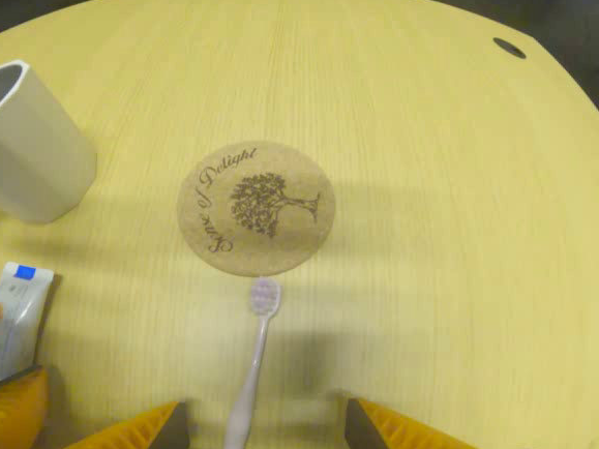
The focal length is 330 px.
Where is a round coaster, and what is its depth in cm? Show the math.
Pixel: (256, 205)
Edge pixels: (177, 208), (334, 208)
Apparent size = 334 − 177 = 157 px
Physical size ≈ 9.7 cm
Distance = focal length × physical size / apparent size = 330 × 9.7 / 157 = 20.4 cm
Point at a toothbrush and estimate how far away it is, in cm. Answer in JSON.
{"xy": [265, 293], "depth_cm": 18.5}
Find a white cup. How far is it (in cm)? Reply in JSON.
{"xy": [3, 143], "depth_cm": 11.4}
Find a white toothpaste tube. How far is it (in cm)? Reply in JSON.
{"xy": [7, 345], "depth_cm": 15.6}
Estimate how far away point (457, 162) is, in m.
0.21
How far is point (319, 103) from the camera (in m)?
0.22
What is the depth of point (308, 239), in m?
0.19
